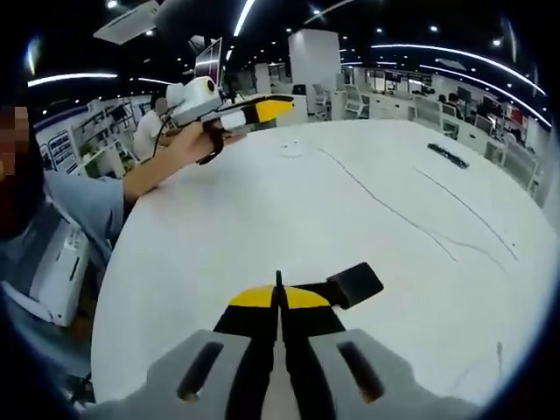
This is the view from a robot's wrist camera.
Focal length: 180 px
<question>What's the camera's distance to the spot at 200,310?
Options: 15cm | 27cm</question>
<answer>15cm</answer>
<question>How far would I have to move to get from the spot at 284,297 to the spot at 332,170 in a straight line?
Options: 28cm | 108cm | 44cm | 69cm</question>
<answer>28cm</answer>
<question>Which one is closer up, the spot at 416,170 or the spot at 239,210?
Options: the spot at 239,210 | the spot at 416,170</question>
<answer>the spot at 239,210</answer>
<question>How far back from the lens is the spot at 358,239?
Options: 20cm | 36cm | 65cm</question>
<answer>20cm</answer>
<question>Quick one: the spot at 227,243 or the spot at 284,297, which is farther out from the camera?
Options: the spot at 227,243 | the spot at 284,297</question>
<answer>the spot at 227,243</answer>
